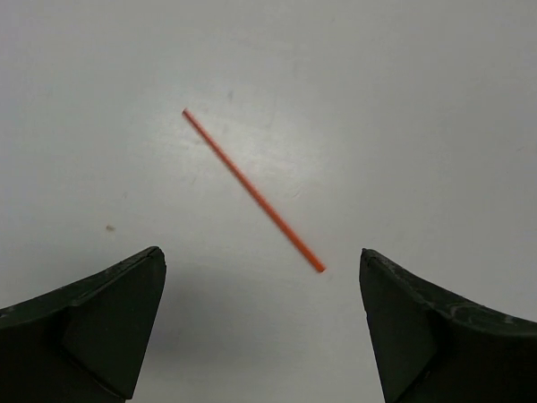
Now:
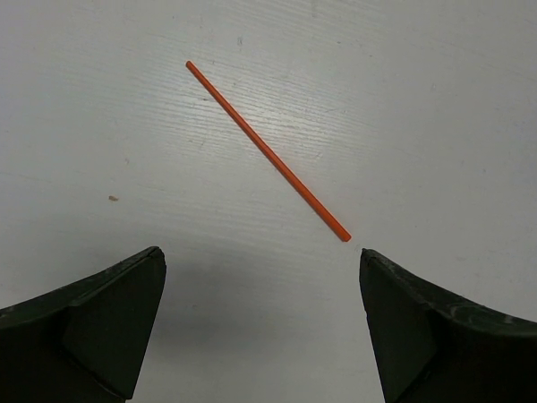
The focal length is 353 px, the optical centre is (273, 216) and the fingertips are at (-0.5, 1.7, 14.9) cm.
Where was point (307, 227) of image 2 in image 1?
[286, 259]
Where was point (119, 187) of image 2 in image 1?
[115, 218]
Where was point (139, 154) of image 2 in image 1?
[135, 189]
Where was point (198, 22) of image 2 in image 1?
[194, 77]
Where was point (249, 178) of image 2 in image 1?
[234, 213]
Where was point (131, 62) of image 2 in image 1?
[133, 109]
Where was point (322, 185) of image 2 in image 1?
[300, 221]
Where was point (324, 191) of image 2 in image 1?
[302, 226]
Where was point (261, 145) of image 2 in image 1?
[246, 184]
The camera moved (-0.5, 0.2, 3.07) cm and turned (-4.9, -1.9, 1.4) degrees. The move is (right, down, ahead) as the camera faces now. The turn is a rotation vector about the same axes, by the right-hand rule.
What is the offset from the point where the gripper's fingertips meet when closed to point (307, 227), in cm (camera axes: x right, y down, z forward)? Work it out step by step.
In image 1: (286, 259)
Lens distortion: small
Without the rotation = (286, 259) rotated by (4.9, 1.9, -1.4) degrees = (298, 228)
Disparity in x = 298 - 307 = -9 px, too small to triangulate
Depth ≈ 29.0 cm
Right of the camera = (x - centre x) · depth / focal length = (307 - 273) · 29.0 / 353 = 2.8 cm
Down from the camera = (y - centre y) · depth / focal length = (227 - 216) · 29.0 / 353 = 0.9 cm
From the fingertips = (right, down, depth) - fingertips = (2.8, 0.9, 29.0) - (-0.5, 1.7, 14.9) = (3.3, -0.8, 14.1) cm
Between the fingers? no
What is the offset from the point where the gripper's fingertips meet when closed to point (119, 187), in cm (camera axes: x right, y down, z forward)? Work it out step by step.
In image 1: (115, 218)
Lens distortion: small
Without the rotation = (115, 218) rotated by (4.9, 1.9, -1.4) degrees = (128, 192)
Disparity in x = 128 - 119 = 9 px, too small to triangulate
Depth ≈ 26.1 cm
Right of the camera = (x - centre x) · depth / focal length = (119 - 273) · 26.1 / 353 = -11.4 cm
Down from the camera = (y - centre y) · depth / focal length = (187 - 216) · 26.1 / 353 = -2.1 cm
From the fingertips = (right, down, depth) - fingertips = (-11.4, -2.1, 26.1) - (-0.5, 1.7, 14.9) = (-10.9, -3.8, 11.2) cm
Between the fingers? no
